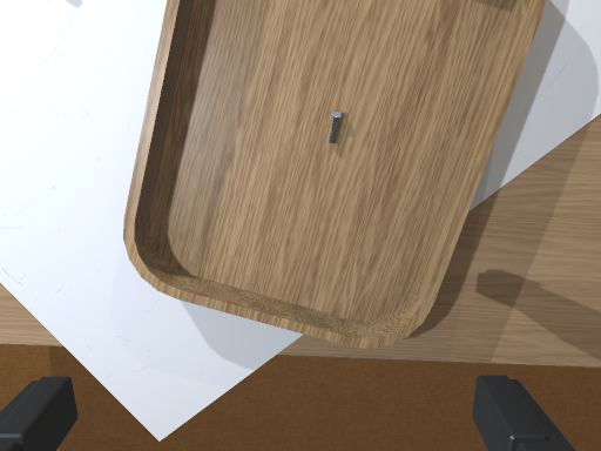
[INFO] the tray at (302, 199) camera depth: 13.7 inches.
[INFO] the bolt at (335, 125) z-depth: 12.9 inches.
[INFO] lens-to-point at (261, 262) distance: 14.2 inches.
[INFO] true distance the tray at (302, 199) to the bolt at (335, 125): 2.3 inches.
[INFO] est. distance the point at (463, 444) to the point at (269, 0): 54.3 inches.
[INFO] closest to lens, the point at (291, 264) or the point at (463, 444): The point at (291, 264).
